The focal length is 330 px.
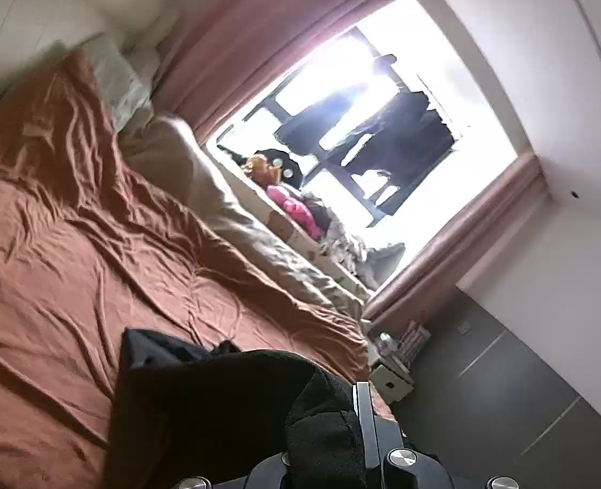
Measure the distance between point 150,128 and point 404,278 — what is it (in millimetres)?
1763

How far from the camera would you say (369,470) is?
71 millimetres

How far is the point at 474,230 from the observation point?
2.118 meters

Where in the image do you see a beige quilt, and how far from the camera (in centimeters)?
(235, 222), 139.4 centimeters

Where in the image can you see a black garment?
[214, 405]

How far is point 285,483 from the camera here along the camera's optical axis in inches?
2.70

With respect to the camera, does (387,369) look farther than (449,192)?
No

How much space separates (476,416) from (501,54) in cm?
223.4

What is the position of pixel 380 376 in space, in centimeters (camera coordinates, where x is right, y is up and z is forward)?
(48.6, -81.2, 188.2)

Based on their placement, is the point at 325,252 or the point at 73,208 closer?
the point at 73,208

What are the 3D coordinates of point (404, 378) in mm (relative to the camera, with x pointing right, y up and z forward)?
(674, -867, 1955)

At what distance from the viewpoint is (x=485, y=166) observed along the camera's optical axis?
2.345 m

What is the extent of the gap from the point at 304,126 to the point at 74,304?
6.661 ft

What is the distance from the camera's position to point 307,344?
3.813 feet

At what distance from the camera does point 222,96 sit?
1634 mm

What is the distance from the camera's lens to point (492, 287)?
2084 mm

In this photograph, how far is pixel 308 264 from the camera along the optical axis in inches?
62.80

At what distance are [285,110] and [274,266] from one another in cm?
139.3

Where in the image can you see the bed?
(47, 233)

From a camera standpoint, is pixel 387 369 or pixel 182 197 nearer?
pixel 182 197
